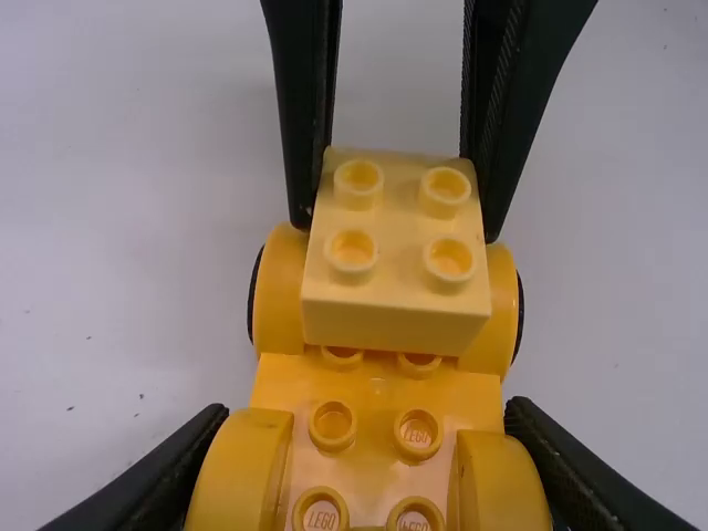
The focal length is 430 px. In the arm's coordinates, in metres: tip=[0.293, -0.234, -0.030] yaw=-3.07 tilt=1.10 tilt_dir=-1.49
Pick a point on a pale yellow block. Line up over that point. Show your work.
Pale yellow block: at (396, 323)
Spot straight below the gripper: (365, 426)
Error right in the picture ≈ 0.007 m
Error up in the picture ≈ 0.009 m
Picture right, in the arm's axes = (cos(yaw), sin(yaw)) = (cos(-3.07), sin(-3.07)) = (-0.997, -0.072)
Picture up, in the arm's axes = (-sin(yaw), cos(yaw)) = (0.072, -0.997)
Move = error right × picture right + error up × picture up = 0.007 × (-0.997, -0.072) + 0.009 × (0.072, -0.997) = (-0.006, -0.009) m
Target = tip + move = (0.293, -0.234) + (-0.006, -0.009) = (0.287, -0.243) m
Distance to move = √((-0.006)² + (-0.009)²) = 0.011 m
Lined up before the move (within 0.02 m)? 0.011 < 0.02, so yes
